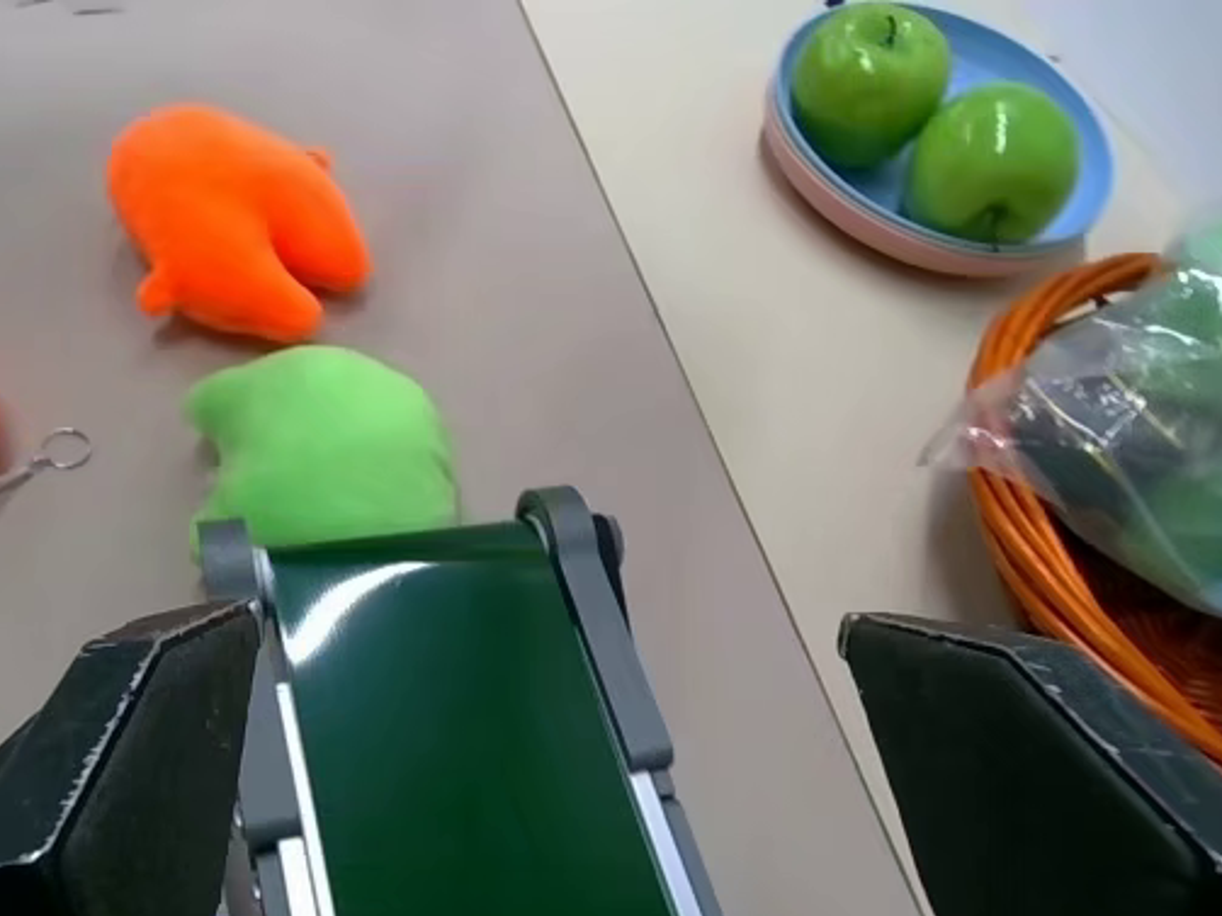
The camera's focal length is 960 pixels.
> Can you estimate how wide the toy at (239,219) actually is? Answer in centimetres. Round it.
around 10 centimeters
